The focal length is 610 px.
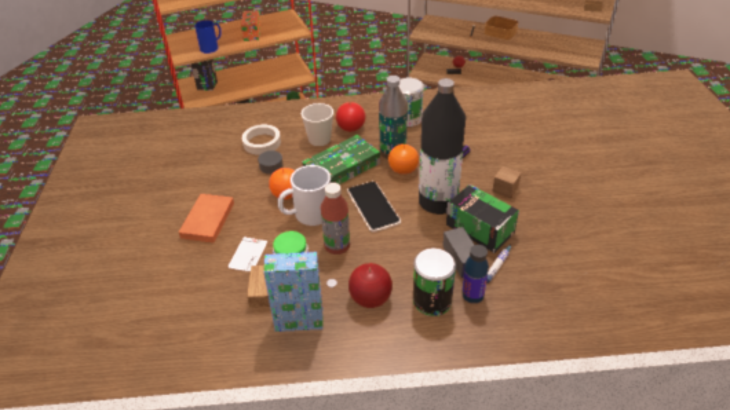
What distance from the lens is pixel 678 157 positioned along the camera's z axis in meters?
1.462

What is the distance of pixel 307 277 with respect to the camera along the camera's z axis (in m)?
1.029

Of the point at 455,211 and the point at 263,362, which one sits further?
the point at 455,211

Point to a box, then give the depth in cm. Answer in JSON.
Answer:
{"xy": [482, 218], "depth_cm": 123.3}

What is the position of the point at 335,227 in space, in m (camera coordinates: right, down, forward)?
(-0.059, 0.044, 1.207)

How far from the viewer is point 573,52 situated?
8.915 ft

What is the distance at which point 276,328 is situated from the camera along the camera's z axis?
112.0 cm

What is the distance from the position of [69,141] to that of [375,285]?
97.8cm

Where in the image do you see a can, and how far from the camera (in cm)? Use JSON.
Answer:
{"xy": [433, 282], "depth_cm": 107.7}

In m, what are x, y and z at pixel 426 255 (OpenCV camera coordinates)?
(0.110, 0.089, 1.108)

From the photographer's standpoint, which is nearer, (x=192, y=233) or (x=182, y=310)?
(x=182, y=310)

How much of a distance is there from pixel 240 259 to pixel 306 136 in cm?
43.2

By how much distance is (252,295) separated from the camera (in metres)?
1.147

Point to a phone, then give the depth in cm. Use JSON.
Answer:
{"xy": [373, 207], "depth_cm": 135.0}

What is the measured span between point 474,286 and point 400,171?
38.0 centimetres

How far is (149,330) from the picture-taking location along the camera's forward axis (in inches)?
44.66

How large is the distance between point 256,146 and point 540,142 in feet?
2.322

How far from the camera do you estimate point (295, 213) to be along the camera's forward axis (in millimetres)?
1340

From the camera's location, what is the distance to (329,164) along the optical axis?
141.6 cm

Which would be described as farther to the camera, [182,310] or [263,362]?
[182,310]
